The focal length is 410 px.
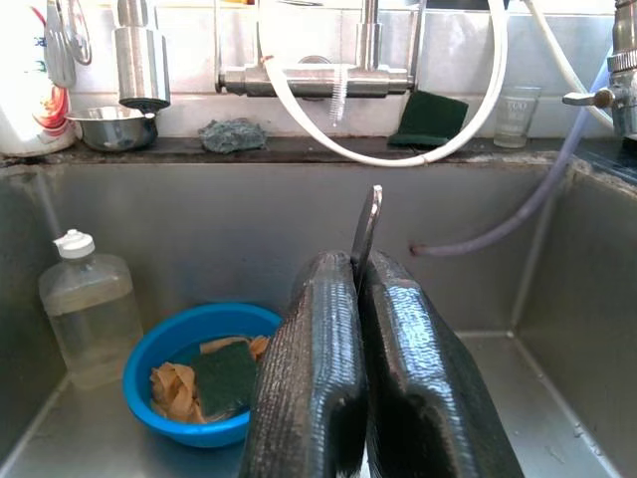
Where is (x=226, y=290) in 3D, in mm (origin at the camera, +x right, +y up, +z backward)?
(-109, -58, -447)

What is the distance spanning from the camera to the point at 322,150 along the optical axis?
0.391 m

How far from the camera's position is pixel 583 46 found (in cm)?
40.3

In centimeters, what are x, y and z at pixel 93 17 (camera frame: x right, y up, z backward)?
(-21.6, 20.8, -37.0)

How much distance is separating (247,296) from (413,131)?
0.260 meters

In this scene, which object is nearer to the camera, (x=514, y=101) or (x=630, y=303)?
(x=630, y=303)

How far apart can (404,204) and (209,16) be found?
0.266 meters

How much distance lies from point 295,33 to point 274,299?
283 mm

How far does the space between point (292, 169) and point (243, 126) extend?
0.067 m

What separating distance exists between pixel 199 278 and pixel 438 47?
35.2cm

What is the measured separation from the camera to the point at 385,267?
80 millimetres

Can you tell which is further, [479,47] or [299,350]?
[479,47]

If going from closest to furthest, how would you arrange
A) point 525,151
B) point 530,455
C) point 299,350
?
point 299,350 → point 530,455 → point 525,151

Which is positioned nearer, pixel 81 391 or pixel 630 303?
pixel 630 303

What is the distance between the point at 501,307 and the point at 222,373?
0.331m

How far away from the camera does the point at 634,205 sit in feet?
1.038

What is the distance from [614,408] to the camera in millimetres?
342

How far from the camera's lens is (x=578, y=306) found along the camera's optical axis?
1.243ft

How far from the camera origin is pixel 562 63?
397 millimetres

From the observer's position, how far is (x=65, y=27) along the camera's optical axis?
1.190 feet

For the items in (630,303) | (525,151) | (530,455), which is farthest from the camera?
(525,151)

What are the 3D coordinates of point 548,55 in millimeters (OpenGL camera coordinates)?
(235, 190, -409)

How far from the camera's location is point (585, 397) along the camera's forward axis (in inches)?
14.83
